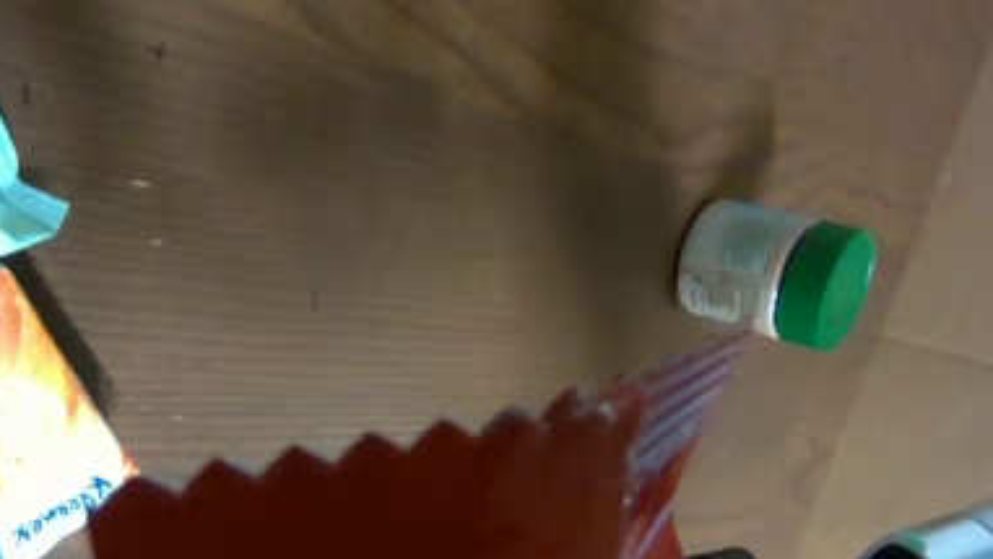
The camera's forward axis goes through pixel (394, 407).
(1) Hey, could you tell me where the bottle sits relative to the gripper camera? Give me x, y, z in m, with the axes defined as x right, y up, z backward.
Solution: 0.196, 0.074, -0.436
